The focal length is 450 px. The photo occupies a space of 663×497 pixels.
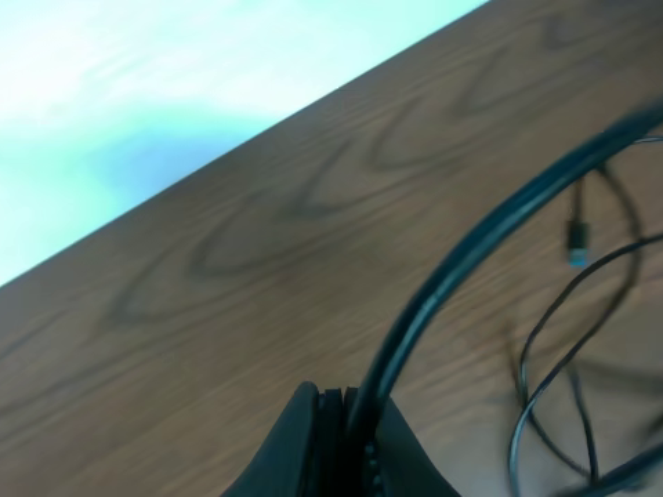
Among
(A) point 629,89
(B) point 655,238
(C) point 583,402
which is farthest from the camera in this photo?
(A) point 629,89

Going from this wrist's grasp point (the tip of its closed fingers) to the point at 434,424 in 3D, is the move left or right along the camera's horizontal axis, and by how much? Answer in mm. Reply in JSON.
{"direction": "right", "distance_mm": 80}

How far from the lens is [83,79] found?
1.116 feet

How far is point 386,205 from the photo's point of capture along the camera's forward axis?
16.99 inches

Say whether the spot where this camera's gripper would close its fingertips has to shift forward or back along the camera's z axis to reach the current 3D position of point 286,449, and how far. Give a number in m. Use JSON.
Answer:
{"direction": "back", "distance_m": 0.030}

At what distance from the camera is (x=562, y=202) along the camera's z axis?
16.02 inches

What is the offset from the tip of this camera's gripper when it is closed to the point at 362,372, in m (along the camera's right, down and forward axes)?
(0.025, 0.070, 0.279)

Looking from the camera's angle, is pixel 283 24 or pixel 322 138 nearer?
pixel 283 24

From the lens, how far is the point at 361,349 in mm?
381

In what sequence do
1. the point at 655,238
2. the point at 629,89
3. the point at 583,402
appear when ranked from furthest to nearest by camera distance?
the point at 629,89, the point at 655,238, the point at 583,402

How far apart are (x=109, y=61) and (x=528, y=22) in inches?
17.05

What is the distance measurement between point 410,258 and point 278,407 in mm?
172

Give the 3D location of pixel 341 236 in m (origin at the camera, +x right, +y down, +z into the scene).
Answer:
(0.010, -0.011, 0.425)

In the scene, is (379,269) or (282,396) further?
(379,269)

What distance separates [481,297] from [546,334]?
0.059 metres

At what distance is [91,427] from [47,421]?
43 millimetres

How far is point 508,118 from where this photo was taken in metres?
0.451

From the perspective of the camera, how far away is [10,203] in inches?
15.37

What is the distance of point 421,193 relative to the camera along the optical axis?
0.431 m

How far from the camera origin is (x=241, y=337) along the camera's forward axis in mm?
400

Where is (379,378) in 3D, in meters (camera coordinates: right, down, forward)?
(0.008, 0.023, 0.078)

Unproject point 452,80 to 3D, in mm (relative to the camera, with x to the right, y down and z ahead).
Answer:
(130, -180, 479)

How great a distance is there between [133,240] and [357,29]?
1.013 feet

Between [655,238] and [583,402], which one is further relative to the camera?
[655,238]

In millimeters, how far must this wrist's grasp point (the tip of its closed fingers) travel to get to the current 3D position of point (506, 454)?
299

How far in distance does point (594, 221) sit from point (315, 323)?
0.873ft

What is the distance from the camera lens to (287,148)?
0.474m
